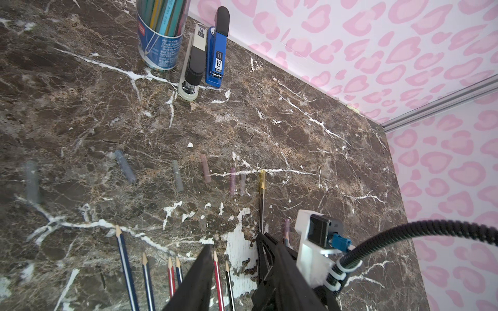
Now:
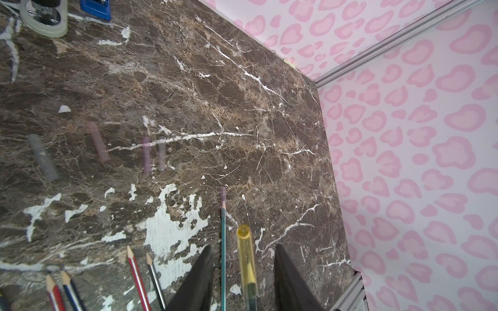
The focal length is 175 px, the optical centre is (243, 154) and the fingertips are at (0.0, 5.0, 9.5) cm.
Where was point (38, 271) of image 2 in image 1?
[165, 252]
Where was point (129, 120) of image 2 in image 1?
[224, 154]
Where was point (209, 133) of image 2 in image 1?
[278, 169]
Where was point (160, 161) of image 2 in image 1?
[241, 188]
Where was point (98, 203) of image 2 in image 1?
[200, 212]
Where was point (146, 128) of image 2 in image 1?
[233, 161]
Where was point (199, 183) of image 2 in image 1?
[268, 211]
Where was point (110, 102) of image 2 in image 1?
[214, 141]
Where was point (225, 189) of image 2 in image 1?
[288, 221]
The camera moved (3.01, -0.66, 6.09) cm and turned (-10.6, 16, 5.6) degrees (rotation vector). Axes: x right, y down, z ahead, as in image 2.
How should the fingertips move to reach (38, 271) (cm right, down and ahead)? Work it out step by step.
In image 1: (165, 252)
Lens distortion: small
Without the rotation = (165, 252) rotated by (10.6, -16, -5.6) degrees = (118, 235)
Disparity in x = 118 - 38 = 80 px
Pixels from centre = 118 - 243 = -125 px
Depth = (focal length * move right - pixels from centre * move ahead) / disparity = (175 * 3.01 - (-125) * 6.09) / 80 = (526.75 - (-761.25)) / 80 = 1288 / 80 = 16.1 cm
Right of the camera ≈ -19.0 cm
Down from the camera ≈ 10.2 cm
From the fingertips = (right, down, depth) - fingertips = (-19.0, 10.2, 16.1) - (0.0, 5.0, 9.5) = (-19.0, 5.2, 6.6) cm
If I closed now, would that point be between the fingertips? no
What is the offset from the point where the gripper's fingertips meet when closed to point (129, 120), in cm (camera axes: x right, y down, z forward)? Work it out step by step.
In image 1: (224, 154)
Lens distortion: small
Without the rotation = (224, 154) rotated by (10.6, -16, -5.6) degrees = (169, 124)
Disparity in x = 169 - 129 = 40 px
Pixels from centre = 169 - 243 = -74 px
Depth = (focal length * move right - pixels from centre * move ahead) / disparity = (175 * 3.01 - (-74) * 6.09) / 40 = (526.75 - (-450.66)) / 40 = 977.41 / 40 = 24.4 cm
Right of the camera = (x - centre x) * depth / focal length = (129 - 243) * 24.4 / 175 = -15.9 cm
Down from the camera = (y - centre y) * depth / focal length = (120 - 154) * 24.4 / 175 = -4.7 cm
From the fingertips = (right, down, depth) - fingertips = (-15.9, -4.7, 24.4) - (0.0, 5.0, 9.5) = (-15.9, -9.7, 14.9) cm
If I closed now, would that point be between the fingertips? no
